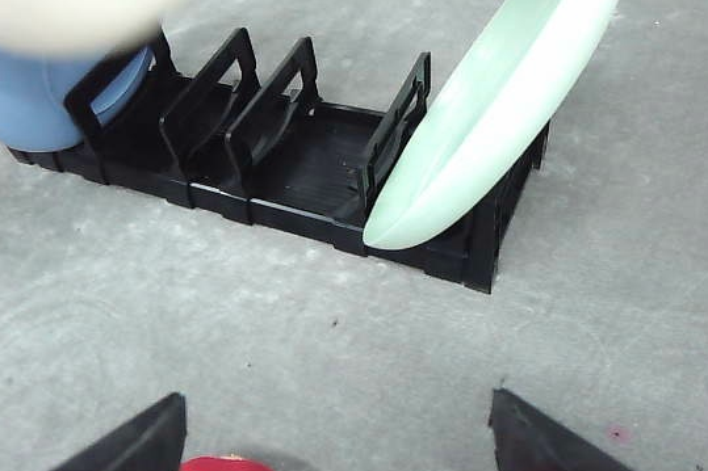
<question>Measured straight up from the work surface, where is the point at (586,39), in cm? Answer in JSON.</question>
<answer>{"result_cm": 15.6}</answer>
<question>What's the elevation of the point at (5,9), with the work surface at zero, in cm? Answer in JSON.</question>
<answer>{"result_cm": 17.0}</answer>
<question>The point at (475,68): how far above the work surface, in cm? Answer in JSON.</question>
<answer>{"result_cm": 6.1}</answer>
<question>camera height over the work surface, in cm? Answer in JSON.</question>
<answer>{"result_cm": 30.3}</answer>
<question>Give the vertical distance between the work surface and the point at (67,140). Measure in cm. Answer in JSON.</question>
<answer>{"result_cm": 4.0}</answer>
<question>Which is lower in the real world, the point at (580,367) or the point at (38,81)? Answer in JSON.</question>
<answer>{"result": "point at (580,367)"}</answer>
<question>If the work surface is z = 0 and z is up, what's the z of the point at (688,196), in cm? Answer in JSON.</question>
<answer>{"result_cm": 0.0}</answer>
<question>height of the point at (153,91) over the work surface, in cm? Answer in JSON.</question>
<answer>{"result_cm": 2.0}</answer>
